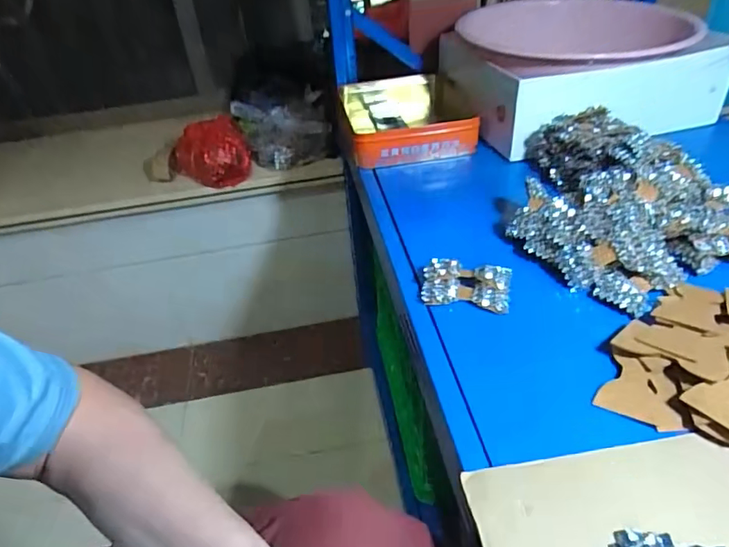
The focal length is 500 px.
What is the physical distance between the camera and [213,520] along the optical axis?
269 mm

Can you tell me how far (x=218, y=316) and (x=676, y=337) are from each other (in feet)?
4.088

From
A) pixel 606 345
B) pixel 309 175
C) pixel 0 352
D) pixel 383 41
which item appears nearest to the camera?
pixel 0 352

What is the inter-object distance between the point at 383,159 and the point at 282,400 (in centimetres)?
73.7

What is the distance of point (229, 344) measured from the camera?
4.678ft

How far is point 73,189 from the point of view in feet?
5.043

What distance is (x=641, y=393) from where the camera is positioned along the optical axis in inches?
16.41

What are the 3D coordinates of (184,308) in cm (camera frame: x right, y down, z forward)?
(-51.5, 10.0, 141.4)

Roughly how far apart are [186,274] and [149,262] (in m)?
0.101

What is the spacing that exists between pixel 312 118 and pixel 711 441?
1063 mm

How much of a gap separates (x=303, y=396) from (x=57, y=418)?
39.47 inches

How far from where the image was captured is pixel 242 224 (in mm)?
1324

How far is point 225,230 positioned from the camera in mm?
1323

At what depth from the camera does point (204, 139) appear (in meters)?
1.129

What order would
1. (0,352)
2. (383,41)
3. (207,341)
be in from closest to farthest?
(0,352), (383,41), (207,341)

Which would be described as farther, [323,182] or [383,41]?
[323,182]

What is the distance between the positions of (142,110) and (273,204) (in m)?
0.617

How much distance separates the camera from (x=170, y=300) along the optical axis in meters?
1.386

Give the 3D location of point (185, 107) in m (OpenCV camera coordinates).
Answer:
(-0.558, -0.514, 1.538)

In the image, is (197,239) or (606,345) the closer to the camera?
(606,345)

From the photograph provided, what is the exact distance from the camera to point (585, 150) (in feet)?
2.138

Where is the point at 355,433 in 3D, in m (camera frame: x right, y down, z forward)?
(-0.023, 0.379, 1.186)

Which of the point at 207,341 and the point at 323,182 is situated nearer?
the point at 323,182
